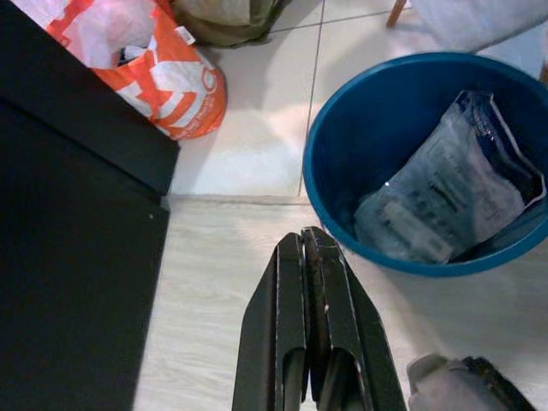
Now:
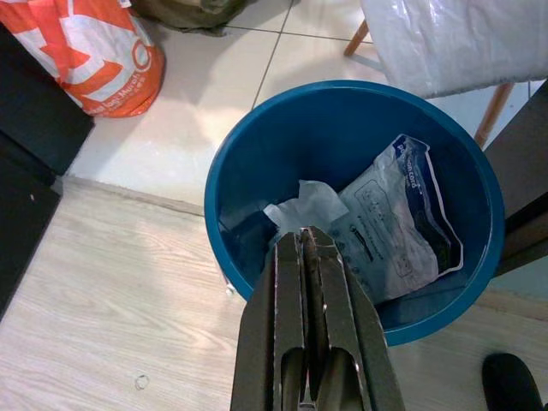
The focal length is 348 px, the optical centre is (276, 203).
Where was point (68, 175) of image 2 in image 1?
[170, 194]
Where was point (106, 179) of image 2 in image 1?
[201, 190]
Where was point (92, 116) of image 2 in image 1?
[177, 141]
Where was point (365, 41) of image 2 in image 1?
[405, 8]
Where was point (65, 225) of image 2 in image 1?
[179, 235]
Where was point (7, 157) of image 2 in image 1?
[128, 188]
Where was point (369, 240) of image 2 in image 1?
[449, 192]
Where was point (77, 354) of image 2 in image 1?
[214, 336]
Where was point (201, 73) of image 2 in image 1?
[258, 80]
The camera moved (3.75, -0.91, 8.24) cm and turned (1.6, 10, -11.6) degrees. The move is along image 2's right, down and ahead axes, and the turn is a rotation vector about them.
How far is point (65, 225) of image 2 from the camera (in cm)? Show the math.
In image 1: (179, 235)
Lens distortion: small
Without the rotation = (179, 235) rotated by (-1.6, -10, 11.6) degrees = (104, 219)
Shift in x = 104 − 65 = 39 px
Pixels from centre = 104 − 276 = -172 px
Depth = (focal length × move right − pixels from centre × move ahead) / shift = (348 × 3.75 − (-172) × 8.24) / 39 = (1305 − (-1417.28)) / 39 = 2722.28 / 39 = 69.8 cm
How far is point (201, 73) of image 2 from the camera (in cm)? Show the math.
In image 1: (258, 80)
Lens distortion: small
Without the rotation = (258, 80) rotated by (-1.6, -10, 11.6) degrees = (222, 81)
Shift in x = 222 − 201 = 21 px
Pixels from centre = 222 − 276 = -54 px
Depth = (focal length × move right − pixels from centre × move ahead) / shift = (348 × 3.75 − (-54) × 8.24) / 21 = (1305 − (-444.96)) / 21 = 1749.96 / 21 = 83.3 cm
